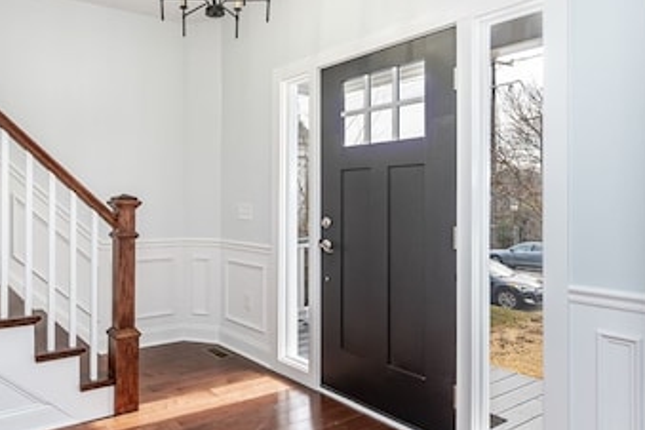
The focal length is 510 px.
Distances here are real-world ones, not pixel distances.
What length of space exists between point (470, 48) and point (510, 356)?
1826mm

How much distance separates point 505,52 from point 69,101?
2.93 meters

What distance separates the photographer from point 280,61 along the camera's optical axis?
11.8ft

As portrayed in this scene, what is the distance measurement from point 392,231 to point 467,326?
628 mm

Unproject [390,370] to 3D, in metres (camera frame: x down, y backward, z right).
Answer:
(0.85, -2.99, 0.34)

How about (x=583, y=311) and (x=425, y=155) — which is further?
(x=425, y=155)

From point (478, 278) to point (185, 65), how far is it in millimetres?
2952

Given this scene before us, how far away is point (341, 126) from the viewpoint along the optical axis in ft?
10.6

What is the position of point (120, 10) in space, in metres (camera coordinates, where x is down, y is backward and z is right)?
(-1.65, -3.83, -1.62)

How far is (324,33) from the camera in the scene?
10.7ft

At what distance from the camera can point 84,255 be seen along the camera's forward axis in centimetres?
358

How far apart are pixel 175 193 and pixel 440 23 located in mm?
2506

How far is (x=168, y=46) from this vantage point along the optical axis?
413 cm

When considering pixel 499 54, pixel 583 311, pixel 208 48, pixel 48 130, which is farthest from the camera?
pixel 208 48

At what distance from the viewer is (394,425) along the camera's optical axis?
9.65 ft

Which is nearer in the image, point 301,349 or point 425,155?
point 425,155

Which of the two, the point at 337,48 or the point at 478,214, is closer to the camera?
the point at 478,214

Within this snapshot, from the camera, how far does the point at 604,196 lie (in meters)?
2.23

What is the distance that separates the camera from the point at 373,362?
10.1 feet

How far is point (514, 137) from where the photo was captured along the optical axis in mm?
2759

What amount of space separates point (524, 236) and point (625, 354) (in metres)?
0.74

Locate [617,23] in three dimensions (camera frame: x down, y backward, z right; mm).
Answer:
(-721, -2178, 1063)

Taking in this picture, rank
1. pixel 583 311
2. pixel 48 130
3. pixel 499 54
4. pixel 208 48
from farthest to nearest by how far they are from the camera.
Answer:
pixel 208 48 > pixel 48 130 > pixel 499 54 > pixel 583 311
